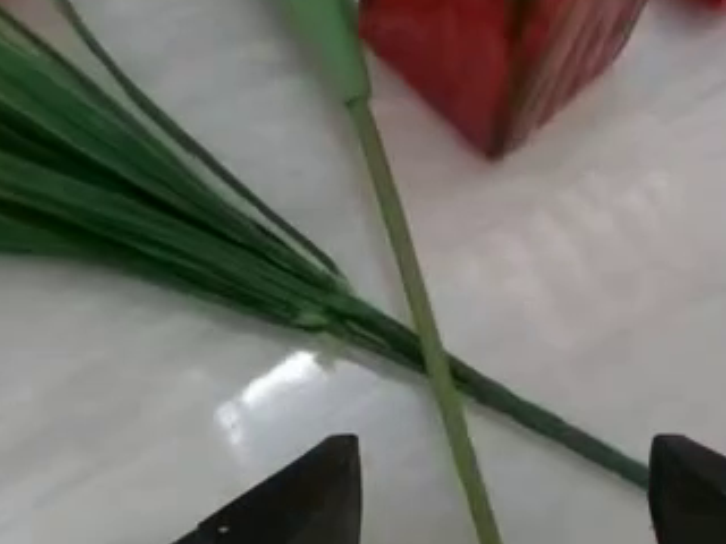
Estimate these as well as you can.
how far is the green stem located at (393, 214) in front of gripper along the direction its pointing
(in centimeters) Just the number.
8.2

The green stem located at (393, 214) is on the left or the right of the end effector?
left

